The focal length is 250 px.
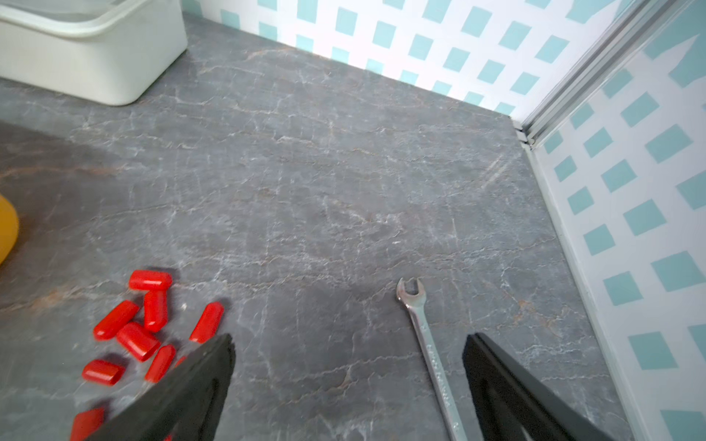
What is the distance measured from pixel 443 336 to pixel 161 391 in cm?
19.1

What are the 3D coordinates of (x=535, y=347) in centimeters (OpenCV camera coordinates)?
(16.3, 10.8, 21.4)

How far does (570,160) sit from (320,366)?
454 mm

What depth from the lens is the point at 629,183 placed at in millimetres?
303

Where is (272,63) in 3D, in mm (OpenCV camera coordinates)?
(-106, -198, 350)

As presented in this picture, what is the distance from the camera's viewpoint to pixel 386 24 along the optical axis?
37.7cm

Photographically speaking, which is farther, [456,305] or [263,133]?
[263,133]

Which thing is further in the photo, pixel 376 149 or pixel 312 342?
pixel 376 149

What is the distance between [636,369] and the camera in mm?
255

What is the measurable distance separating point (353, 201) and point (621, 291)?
1.064ft

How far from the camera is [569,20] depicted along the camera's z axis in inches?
13.28

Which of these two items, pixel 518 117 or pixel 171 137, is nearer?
pixel 171 137

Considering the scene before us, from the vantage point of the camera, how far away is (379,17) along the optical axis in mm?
370

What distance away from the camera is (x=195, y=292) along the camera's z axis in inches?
6.97

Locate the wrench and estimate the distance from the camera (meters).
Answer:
(424, 335), 0.195 meters

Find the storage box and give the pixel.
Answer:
(6, 225)

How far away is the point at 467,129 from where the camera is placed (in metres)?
0.372

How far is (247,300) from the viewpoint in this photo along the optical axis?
18.2 centimetres

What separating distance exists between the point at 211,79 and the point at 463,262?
34.6 cm
